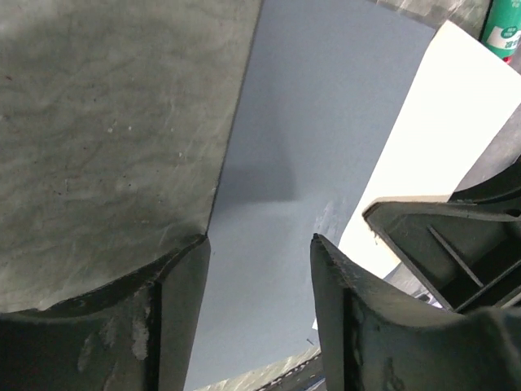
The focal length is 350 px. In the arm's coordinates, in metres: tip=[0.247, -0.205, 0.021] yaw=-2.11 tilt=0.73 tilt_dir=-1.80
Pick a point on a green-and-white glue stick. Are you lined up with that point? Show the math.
Green-and-white glue stick: at (507, 40)
Spot straight below the gripper: (234, 219)
Gap right in the picture ≈ 0.186 m
Gap up in the picture ≈ 0.051 m
Picture right, in the arm's axes = (cos(yaw), sin(yaw)) = (cos(-2.11), sin(-2.11)) = (-0.513, -0.858)
Picture up, in the arm's axes = (-sin(yaw), cos(yaw)) = (0.858, -0.513)
Move = gap right * picture right + gap up * picture up = 0.186 * (-0.513, -0.858) + 0.051 * (0.858, -0.513) = (-0.052, -0.186) m
Target = tip + move = (0.247, -0.205) + (-0.052, -0.186) = (0.195, -0.391) m
Length of the move = sqrt((-0.052)^2 + (-0.186)^2) = 0.193 m
Lined up (within 0.02 m)? 0.193 >= 0.02, so no
